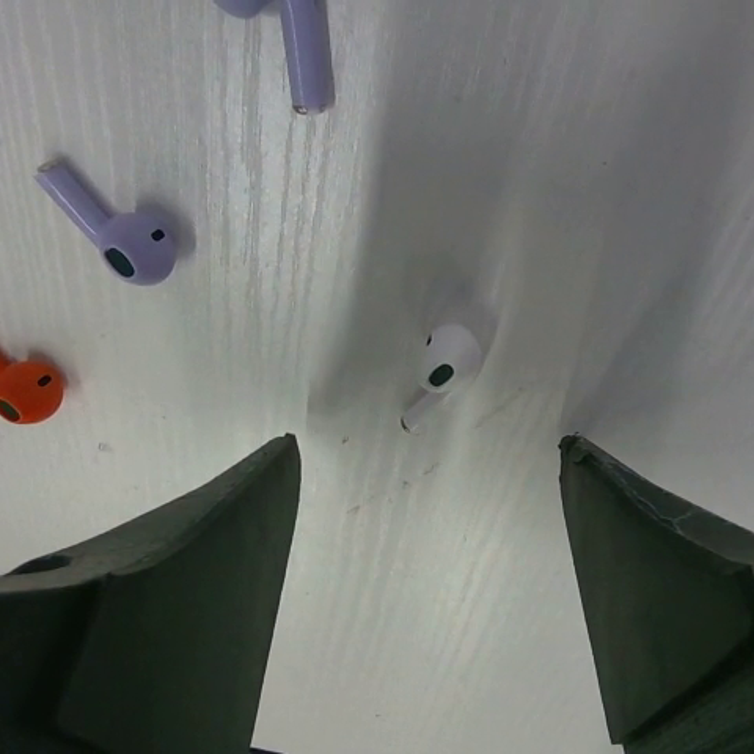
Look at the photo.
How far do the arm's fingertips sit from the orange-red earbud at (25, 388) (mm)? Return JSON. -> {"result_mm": 100}
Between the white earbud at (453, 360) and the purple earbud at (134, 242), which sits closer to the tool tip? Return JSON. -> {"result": "white earbud"}
